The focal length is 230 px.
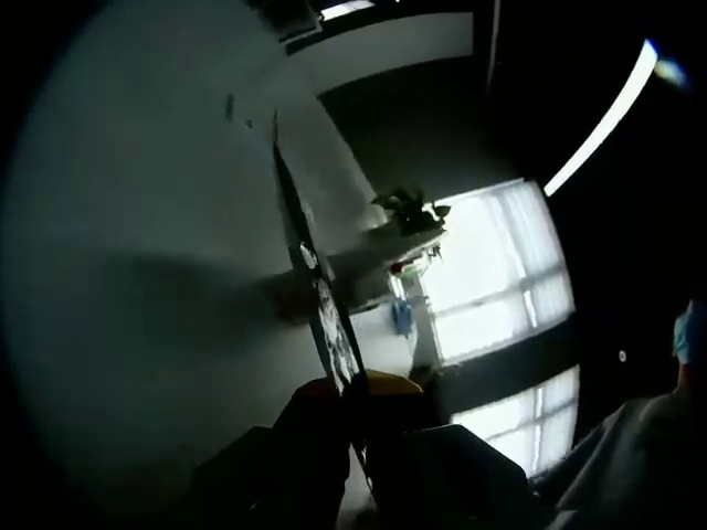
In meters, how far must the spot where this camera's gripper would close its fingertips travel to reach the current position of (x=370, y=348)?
0.40

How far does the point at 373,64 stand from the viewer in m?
1.92

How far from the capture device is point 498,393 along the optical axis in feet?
6.64

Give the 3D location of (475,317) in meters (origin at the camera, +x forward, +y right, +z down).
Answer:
(2.236, 1.254, 0.557)

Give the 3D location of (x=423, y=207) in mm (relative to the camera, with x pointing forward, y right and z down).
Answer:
(996, 293, -260)

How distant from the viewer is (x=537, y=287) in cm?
207.2

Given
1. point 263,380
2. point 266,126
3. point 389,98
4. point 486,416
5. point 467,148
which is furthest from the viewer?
point 389,98

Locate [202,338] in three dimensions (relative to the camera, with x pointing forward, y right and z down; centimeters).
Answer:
(13.1, -10.8, 5.1)

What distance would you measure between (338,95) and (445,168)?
185.4 cm

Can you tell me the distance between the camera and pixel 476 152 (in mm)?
2367

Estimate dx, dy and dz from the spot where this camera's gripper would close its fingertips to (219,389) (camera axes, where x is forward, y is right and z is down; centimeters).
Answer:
(0.3, -9.6, 3.7)

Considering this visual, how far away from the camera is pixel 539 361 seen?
6.348ft

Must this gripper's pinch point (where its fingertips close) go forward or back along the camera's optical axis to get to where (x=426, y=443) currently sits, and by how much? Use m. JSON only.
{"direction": "back", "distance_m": 0.072}

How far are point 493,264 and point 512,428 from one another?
7.006 ft

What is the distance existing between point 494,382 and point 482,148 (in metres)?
2.78

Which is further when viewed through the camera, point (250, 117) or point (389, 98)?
point (389, 98)

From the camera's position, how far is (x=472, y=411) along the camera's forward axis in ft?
6.81

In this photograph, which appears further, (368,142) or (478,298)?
(368,142)

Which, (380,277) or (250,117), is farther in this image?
(250,117)

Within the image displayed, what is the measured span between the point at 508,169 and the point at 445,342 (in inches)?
86.67

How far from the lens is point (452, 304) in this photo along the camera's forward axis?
2320 mm

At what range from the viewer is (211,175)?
17.8cm

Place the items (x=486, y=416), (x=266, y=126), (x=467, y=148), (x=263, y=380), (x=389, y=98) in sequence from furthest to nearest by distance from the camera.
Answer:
(x=389, y=98) → (x=467, y=148) → (x=486, y=416) → (x=266, y=126) → (x=263, y=380)

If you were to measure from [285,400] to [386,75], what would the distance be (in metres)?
3.81

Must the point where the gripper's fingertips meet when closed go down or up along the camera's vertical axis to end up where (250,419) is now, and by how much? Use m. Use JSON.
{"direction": "down", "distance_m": 0.071}

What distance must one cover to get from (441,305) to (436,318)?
5.85 inches

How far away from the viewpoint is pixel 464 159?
2398 millimetres
